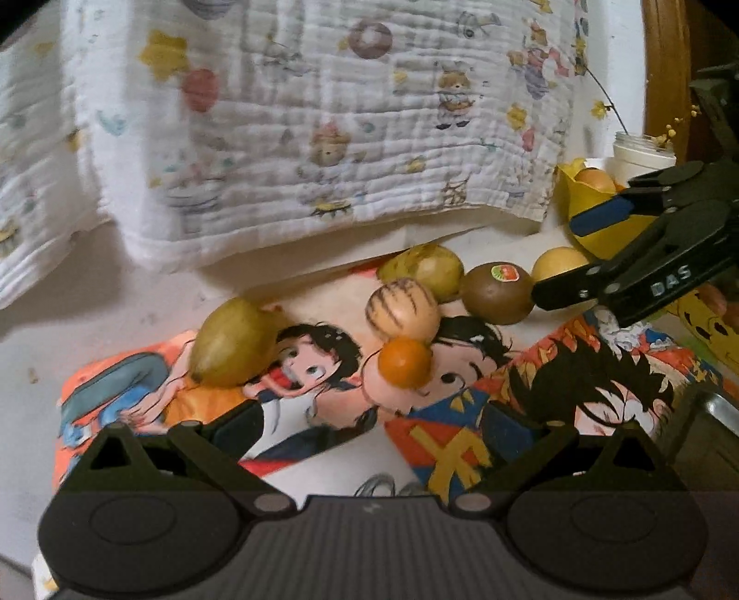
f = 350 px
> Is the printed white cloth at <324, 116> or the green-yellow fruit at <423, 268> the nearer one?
printed white cloth
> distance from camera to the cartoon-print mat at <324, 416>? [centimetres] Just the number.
21.0
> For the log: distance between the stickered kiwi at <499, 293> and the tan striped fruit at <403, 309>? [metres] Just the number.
0.079
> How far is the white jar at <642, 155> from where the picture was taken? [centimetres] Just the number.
25.0
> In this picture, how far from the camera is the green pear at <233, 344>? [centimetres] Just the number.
20.9
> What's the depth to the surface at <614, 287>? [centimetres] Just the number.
12.4
